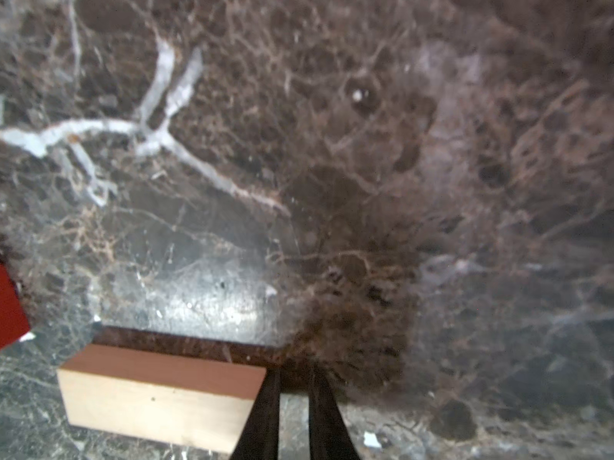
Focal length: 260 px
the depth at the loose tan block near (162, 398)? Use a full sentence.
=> The loose tan block near (162, 398) sits 8.5 cm from the camera.
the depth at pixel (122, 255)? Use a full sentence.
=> Pixel (122, 255) sits 9.0 cm from the camera.
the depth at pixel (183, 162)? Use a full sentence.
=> Pixel (183, 162) sits 8.0 cm from the camera.
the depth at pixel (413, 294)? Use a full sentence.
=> Pixel (413, 294) sits 8.5 cm from the camera.
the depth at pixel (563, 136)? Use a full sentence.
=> Pixel (563, 136) sits 7.2 cm from the camera.
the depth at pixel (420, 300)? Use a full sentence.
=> Pixel (420, 300) sits 8.5 cm from the camera.
